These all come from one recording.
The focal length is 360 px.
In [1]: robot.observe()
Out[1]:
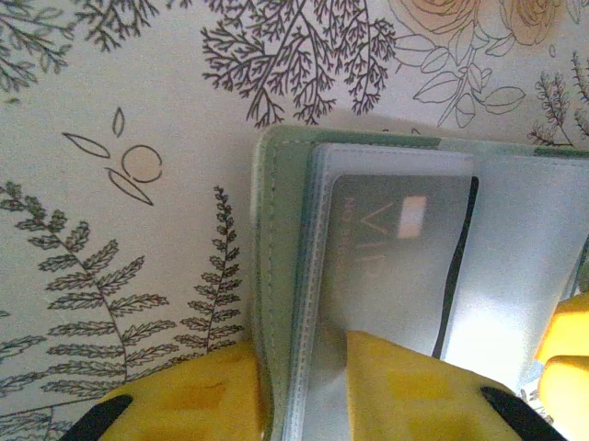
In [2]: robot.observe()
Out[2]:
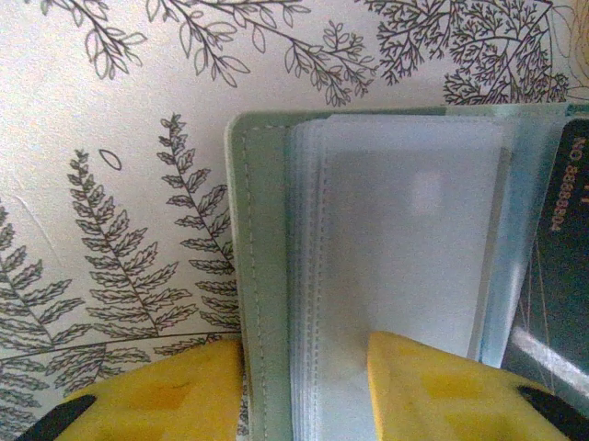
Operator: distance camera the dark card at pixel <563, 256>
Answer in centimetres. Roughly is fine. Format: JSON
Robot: {"result_cm": 9}
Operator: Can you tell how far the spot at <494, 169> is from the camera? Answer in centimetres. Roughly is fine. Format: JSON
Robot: {"result_cm": 9}
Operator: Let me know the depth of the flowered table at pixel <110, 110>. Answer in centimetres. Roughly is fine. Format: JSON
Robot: {"result_cm": 7}
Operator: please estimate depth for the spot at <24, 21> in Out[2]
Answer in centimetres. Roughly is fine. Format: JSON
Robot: {"result_cm": 6}
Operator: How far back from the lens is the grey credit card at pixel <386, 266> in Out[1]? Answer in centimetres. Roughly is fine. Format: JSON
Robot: {"result_cm": 9}
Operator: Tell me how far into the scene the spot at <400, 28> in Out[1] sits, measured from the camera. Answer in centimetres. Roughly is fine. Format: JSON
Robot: {"result_cm": 9}
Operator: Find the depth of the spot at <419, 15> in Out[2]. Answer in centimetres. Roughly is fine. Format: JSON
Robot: {"result_cm": 9}
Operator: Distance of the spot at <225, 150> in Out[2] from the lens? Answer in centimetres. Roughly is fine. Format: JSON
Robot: {"result_cm": 8}
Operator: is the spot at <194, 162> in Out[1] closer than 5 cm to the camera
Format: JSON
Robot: {"result": false}
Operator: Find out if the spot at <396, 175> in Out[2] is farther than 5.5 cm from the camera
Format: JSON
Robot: {"result": true}
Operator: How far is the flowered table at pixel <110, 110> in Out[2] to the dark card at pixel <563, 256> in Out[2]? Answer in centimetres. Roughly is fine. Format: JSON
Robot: {"result_cm": 11}
